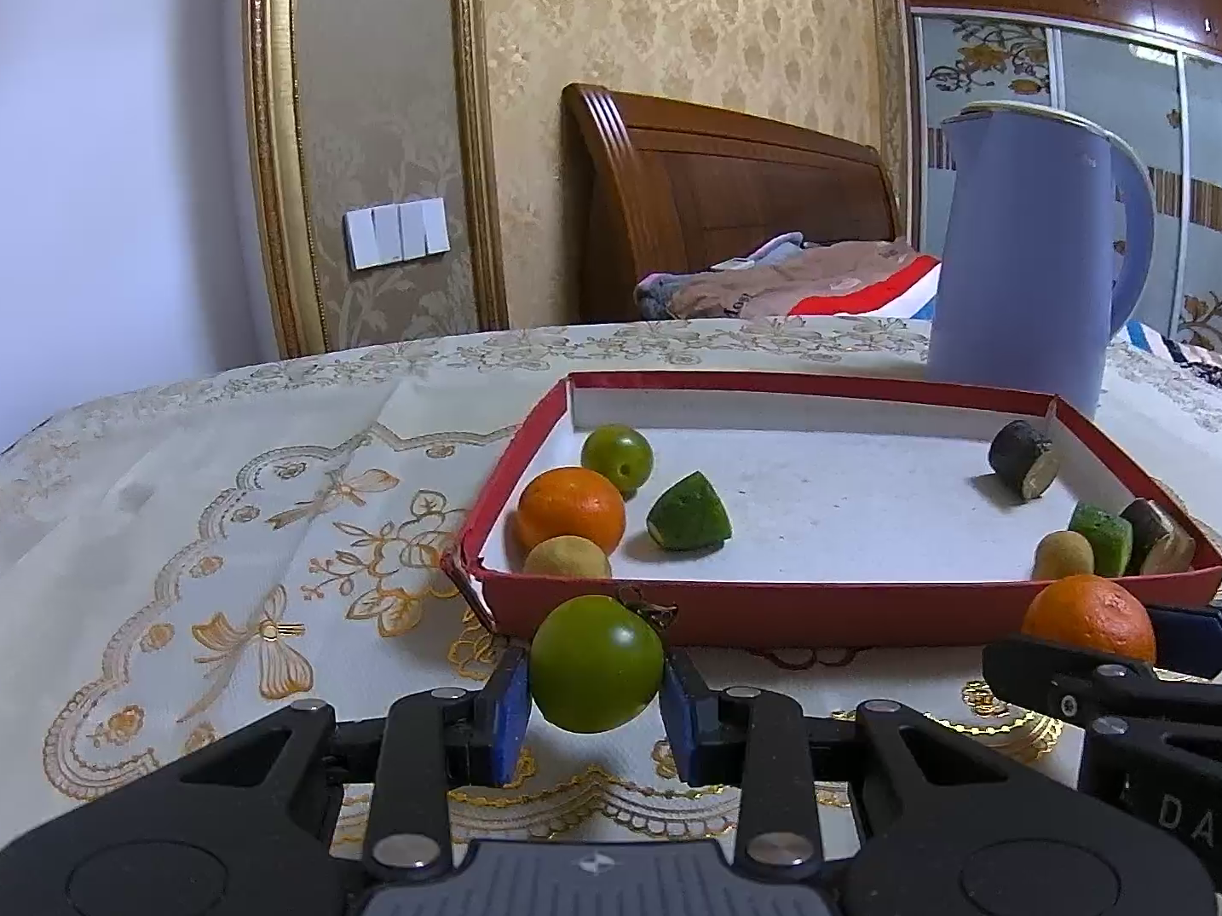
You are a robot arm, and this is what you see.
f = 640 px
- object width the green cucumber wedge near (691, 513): 32 millimeters
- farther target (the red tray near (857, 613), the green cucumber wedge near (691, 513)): The green cucumber wedge
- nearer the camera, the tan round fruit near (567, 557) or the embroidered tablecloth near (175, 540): The tan round fruit
